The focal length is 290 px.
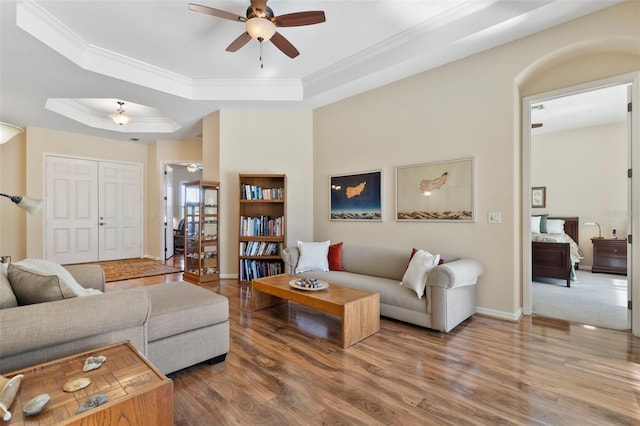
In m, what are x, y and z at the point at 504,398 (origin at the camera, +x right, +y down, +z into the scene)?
(1.15, 1.16, 1.83)

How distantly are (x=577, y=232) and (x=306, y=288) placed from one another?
6.37 meters

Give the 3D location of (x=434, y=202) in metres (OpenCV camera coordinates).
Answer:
(1.47, -0.13, 3.75)

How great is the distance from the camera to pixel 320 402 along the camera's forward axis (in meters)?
1.80

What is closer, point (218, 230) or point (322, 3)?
point (322, 3)

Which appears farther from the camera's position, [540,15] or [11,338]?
[540,15]

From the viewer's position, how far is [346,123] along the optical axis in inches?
188

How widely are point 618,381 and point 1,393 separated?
3.39 metres

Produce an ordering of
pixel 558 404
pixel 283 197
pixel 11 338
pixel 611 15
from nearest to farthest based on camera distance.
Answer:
pixel 11 338 < pixel 558 404 < pixel 611 15 < pixel 283 197

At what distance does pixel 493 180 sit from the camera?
3.30 metres

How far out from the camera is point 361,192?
4.56 m

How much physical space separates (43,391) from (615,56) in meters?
4.87

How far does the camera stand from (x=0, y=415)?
1009mm

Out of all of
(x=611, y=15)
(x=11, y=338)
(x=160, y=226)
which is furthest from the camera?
(x=160, y=226)

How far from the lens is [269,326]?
2994 millimetres

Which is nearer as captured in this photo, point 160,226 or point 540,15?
point 540,15

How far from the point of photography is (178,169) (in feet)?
33.1

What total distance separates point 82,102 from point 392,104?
19.0 ft

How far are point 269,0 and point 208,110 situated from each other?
2752 millimetres

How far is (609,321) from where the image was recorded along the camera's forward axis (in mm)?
3090

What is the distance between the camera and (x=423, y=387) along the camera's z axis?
76.5 inches

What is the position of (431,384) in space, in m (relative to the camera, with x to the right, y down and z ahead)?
(0.76, 1.16, 1.98)

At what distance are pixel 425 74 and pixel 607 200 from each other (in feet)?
16.5
